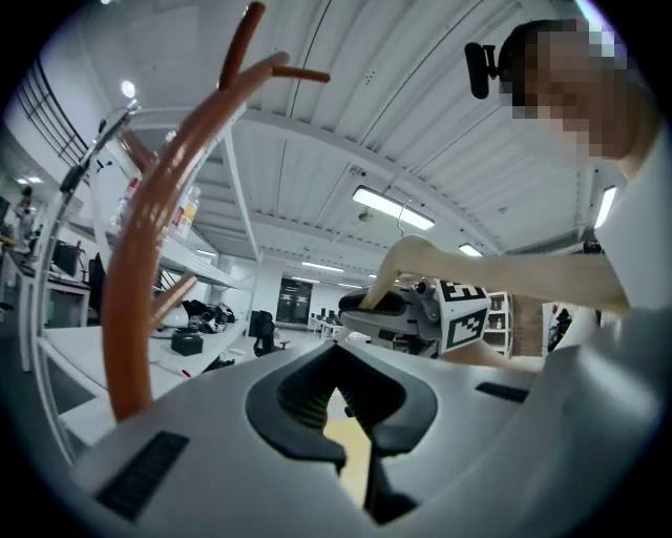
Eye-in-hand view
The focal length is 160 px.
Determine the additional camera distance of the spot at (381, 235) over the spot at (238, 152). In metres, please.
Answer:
1.72 m.
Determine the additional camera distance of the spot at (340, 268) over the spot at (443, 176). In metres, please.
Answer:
3.37 m.
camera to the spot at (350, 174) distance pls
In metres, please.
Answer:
1.74 m.
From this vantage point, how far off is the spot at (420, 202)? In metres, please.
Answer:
1.99 m.
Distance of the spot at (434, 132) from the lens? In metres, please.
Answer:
1.05 m.
